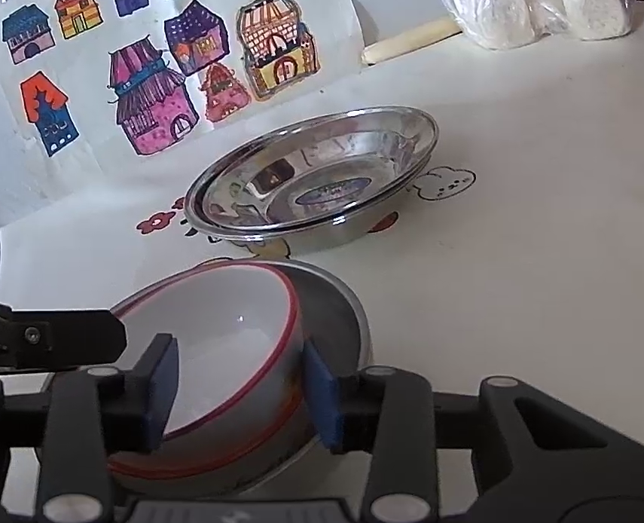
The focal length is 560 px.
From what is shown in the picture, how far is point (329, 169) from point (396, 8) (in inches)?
12.34

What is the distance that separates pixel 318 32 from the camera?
1.846 feet

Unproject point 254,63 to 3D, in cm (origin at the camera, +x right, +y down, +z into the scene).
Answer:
(-6.7, -20.4, 54.8)

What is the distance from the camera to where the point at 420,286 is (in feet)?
0.897

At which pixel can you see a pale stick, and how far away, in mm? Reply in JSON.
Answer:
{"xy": [412, 40], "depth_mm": 580}

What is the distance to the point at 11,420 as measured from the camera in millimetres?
79

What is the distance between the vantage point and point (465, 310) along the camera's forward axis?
249 mm

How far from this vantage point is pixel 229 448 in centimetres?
12.9

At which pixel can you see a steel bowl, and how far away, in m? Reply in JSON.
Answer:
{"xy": [337, 307], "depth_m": 0.176}

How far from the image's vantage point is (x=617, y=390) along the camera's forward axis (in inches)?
7.32

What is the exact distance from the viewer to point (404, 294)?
10.73 inches

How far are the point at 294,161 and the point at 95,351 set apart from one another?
27.3 centimetres

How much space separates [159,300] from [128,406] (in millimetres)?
99

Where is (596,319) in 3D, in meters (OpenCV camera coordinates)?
(0.118, 0.026, 0.218)

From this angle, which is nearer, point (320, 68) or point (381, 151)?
point (381, 151)

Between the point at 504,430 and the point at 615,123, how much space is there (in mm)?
344

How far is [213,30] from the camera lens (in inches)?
20.35

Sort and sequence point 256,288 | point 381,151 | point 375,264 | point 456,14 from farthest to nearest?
point 456,14
point 381,151
point 375,264
point 256,288

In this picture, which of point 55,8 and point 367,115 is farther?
point 55,8
